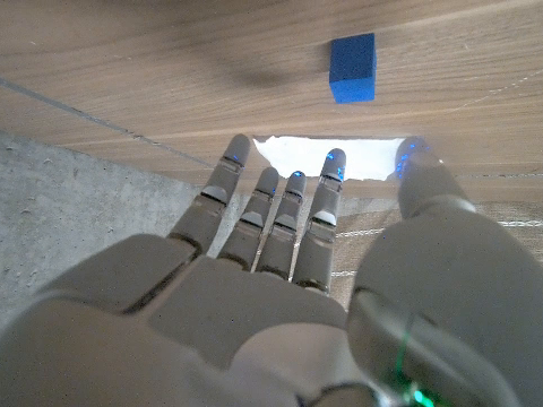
Seen from the camera, the blue block @ (353, 68) lies at a depth of 0.145 meters.
The distance from the camera to pixel (529, 106) comes out to 0.191 meters.
The scene depth at pixel (7, 202) is 0.446 meters.
Along the camera's viewing axis, pixel (97, 75) is 0.231 meters out.
The distance from pixel (97, 75) to the blue block @ (353, 68) is 0.213 meters.
The distance between the lens and pixel (517, 158) is 0.299 meters.
Of pixel (195, 158) and pixel (105, 110), the more distant from the viewpoint is pixel (195, 158).
The z-distance from the camera to pixel (325, 96) is 0.215 meters.
